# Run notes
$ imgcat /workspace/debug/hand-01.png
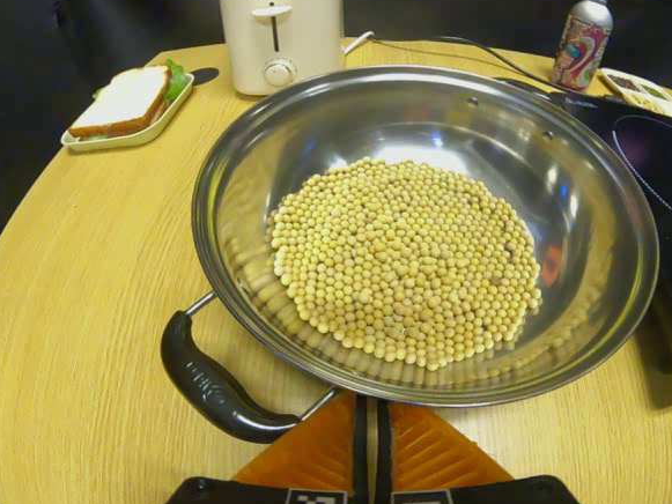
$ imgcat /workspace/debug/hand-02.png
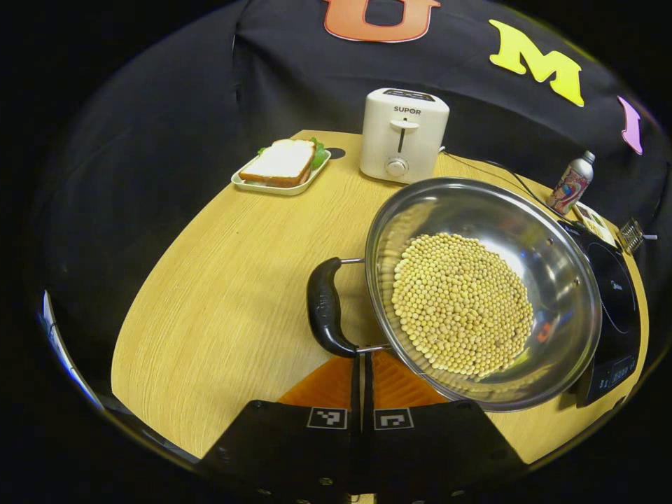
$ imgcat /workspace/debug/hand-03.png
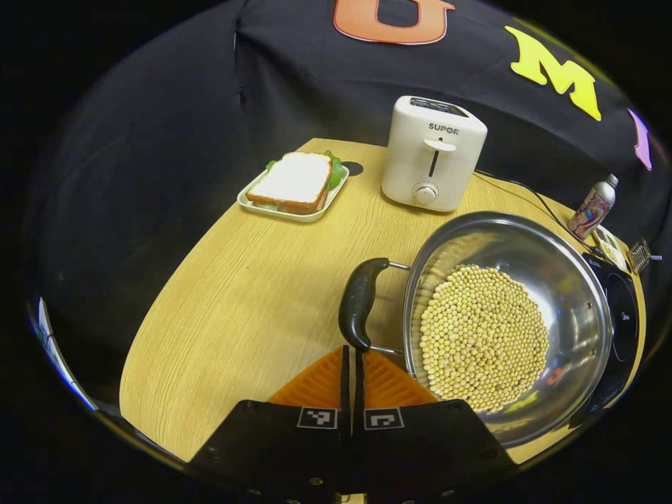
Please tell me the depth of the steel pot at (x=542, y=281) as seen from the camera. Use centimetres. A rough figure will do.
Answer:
about 18 centimeters
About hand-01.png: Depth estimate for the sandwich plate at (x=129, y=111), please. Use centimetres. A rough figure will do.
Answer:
about 30 centimeters
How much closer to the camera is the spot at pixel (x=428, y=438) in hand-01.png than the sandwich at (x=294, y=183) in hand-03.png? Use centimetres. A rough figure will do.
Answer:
17 centimeters
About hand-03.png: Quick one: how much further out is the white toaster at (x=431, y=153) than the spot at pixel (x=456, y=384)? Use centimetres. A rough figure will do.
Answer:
about 8 centimeters
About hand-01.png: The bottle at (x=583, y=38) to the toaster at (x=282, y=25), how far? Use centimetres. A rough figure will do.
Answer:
about 36 centimeters
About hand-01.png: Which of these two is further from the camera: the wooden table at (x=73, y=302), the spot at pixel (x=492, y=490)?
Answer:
the wooden table at (x=73, y=302)
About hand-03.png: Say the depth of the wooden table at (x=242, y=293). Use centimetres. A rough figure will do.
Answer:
about 21 centimeters
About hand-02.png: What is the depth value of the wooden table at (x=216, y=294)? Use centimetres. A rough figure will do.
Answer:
about 20 centimeters
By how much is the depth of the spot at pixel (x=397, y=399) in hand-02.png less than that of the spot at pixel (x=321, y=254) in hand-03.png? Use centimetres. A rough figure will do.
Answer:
17 centimeters
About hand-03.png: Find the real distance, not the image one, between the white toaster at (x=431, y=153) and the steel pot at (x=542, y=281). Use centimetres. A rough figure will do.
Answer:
about 22 centimeters
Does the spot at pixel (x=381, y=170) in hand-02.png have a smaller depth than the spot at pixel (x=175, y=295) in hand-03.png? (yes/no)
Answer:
no
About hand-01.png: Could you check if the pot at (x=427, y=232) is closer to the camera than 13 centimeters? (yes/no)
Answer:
no
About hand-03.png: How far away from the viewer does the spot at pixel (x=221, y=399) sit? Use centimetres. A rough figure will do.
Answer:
about 14 centimeters
